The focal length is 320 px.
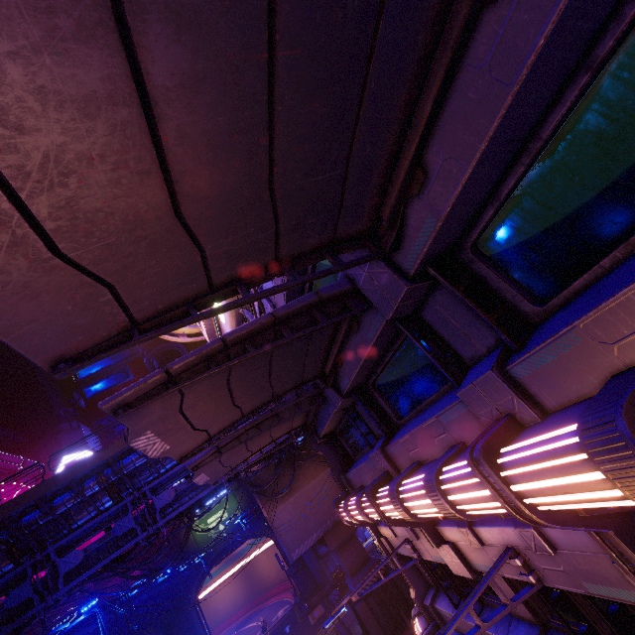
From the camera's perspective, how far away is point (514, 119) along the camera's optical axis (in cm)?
285

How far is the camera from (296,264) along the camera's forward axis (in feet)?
13.5

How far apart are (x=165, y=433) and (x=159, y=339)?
60.6 meters

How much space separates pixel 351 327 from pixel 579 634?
6.51 meters

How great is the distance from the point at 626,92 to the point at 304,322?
4.59 meters

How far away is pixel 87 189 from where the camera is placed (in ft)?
6.86

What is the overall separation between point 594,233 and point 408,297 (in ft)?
7.24

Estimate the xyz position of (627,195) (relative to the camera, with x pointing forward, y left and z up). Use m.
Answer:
(2.87, -2.80, 1.10)

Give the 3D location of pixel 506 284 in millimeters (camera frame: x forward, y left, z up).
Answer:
(3992, -2377, 418)

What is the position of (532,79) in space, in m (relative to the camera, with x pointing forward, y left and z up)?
(2.58, -1.74, 1.93)

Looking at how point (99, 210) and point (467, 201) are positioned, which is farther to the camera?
point (467, 201)

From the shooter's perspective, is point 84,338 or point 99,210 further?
point 84,338

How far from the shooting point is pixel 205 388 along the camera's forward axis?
212 inches

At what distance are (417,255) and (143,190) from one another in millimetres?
3265

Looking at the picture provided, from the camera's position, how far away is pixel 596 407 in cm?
258

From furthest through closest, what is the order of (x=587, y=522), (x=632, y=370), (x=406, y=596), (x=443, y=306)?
(x=406, y=596) → (x=443, y=306) → (x=587, y=522) → (x=632, y=370)

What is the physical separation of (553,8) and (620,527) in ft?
15.9

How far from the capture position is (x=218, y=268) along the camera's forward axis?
135 inches

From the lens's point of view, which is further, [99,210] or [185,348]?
[185,348]

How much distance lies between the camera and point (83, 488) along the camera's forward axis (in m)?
17.7

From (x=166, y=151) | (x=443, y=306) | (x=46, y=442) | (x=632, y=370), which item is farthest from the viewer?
(x=46, y=442)

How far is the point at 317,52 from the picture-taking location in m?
2.31

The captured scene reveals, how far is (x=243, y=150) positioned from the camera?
2.56 meters
